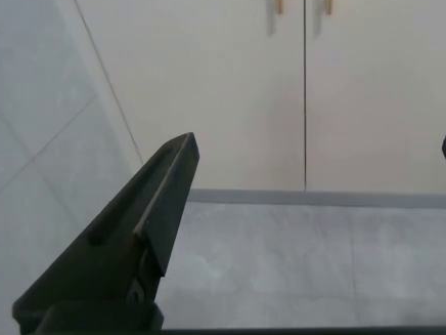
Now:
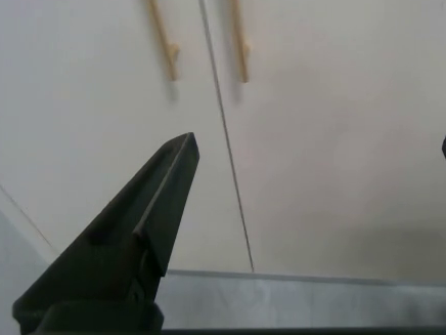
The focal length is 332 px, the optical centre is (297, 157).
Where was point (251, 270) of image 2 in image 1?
[303, 189]
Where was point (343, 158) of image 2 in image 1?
[387, 80]
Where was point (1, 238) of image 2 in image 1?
[117, 156]
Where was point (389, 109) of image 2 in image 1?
[422, 40]
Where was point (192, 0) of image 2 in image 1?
out of view
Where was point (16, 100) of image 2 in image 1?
[163, 37]
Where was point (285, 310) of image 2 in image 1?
[328, 226]
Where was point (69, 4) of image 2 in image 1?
out of view
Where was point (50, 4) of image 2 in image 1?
out of view
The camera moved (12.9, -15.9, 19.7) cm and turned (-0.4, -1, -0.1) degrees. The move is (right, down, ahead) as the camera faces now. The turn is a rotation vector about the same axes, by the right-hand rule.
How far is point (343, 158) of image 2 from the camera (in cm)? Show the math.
Same point in image 1: (387, 80)
Lens distortion: small
Without the rotation = (387, 80) rotated by (0.4, 1, 0.1) degrees = (394, 77)
Disparity in y = 77 - 158 = -81 px
Pixels from centre = 77 - 157 = -80 px
Depth = (focal length * move down - pixels from centre * move ahead) / disparity = (332 * (-15.9) - (-80) * 19.7) / (-81) = (-5278.8 - (-1576)) / (-81) = -3702.8 / (-81) = 45.7 cm
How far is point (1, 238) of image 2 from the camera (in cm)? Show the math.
Same point in image 1: (117, 156)
Lens distortion: too large to triangulate
Estimated depth ~ 60.3 cm
